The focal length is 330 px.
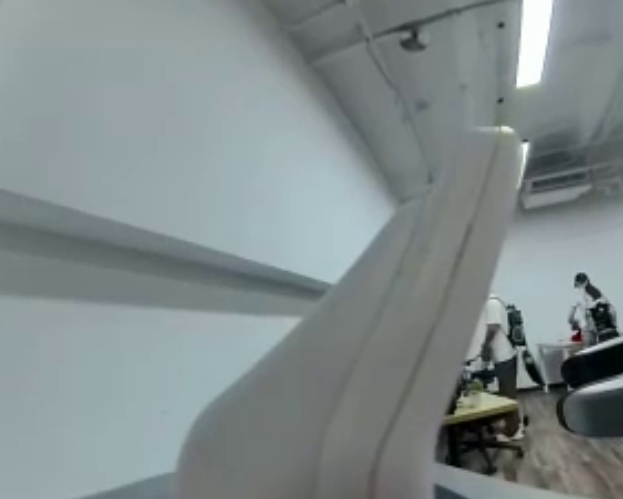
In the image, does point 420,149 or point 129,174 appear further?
point 420,149

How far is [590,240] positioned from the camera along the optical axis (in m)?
4.12

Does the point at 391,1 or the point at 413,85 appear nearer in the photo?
the point at 391,1

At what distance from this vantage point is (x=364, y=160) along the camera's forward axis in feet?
10.47

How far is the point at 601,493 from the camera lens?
126.8 centimetres

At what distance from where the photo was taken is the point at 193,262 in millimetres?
1056

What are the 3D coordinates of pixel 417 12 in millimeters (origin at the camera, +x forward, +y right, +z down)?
(1988, 701, -1625)

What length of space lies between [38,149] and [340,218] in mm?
1715

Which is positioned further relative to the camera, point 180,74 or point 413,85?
point 413,85

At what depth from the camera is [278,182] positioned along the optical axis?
4.654ft

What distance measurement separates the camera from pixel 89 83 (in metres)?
0.66

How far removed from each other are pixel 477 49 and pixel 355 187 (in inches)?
63.70

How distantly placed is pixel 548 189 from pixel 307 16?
4.31m

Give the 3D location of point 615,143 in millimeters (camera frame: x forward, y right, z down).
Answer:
(3710, 4294, -1645)

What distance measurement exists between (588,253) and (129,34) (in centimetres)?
568.7

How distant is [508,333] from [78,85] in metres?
3.72

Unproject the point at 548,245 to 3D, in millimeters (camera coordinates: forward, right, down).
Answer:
(4414, 3573, -138)

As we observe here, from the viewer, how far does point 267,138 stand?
4.665 feet

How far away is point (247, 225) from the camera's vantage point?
1126mm

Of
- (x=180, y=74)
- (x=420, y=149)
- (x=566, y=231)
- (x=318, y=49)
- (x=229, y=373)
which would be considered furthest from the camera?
(x=566, y=231)

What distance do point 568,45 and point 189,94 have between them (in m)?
3.36

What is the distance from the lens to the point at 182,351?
3.069ft

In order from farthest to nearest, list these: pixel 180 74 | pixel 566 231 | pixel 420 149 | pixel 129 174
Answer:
pixel 566 231
pixel 420 149
pixel 180 74
pixel 129 174
